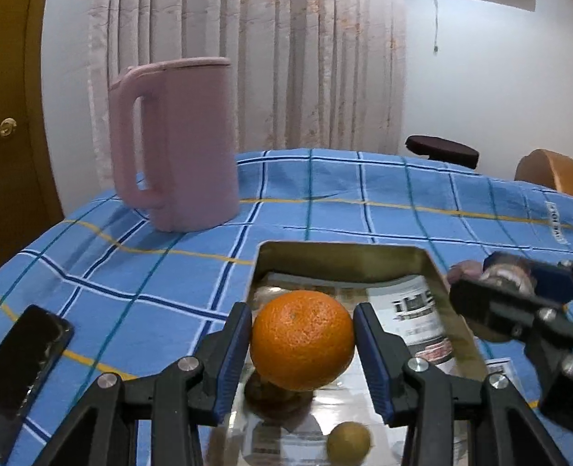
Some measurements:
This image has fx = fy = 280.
Find the distance between the small green fruit @ <347, 451> and the camera. In centimetres, please. 11.0
Which one is less deep in the scene, pixel <241, 261> or pixel <447, 350>? pixel <447, 350>
Of pixel <494, 48> and pixel <431, 317>, which sits deeper in the scene? pixel <494, 48>
What depth would a depth sensor at the camera report for pixel <258, 452> (centimetres)? 12.5
